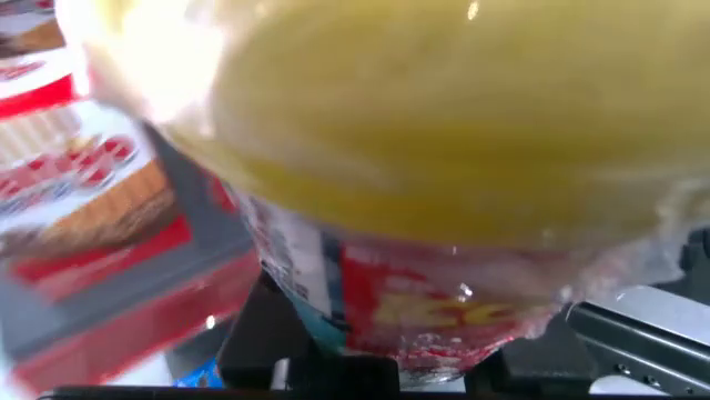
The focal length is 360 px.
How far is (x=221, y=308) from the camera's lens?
26.2 centimetres

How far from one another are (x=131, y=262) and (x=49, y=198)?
6.6 centimetres

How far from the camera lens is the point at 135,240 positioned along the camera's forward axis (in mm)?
221

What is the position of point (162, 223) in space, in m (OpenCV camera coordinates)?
(-0.121, 0.012, 0.227)

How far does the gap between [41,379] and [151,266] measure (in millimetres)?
83

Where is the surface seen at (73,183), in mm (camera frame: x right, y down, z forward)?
(-141, -11, 181)

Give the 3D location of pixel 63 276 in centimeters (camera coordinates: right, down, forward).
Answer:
(-16.5, 4.0, 20.4)

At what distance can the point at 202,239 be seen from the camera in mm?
249

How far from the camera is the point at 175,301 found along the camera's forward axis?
245 mm

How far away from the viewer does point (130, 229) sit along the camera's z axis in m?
0.214

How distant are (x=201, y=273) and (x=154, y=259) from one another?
3.2 cm

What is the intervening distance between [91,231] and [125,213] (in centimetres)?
1.9

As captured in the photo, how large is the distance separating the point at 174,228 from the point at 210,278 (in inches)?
1.72

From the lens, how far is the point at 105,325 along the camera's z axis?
22.4 centimetres

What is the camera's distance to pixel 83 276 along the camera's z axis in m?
0.212

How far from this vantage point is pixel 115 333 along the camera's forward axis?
22.8cm

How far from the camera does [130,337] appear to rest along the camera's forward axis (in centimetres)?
23.3

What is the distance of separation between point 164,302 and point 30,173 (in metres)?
0.113
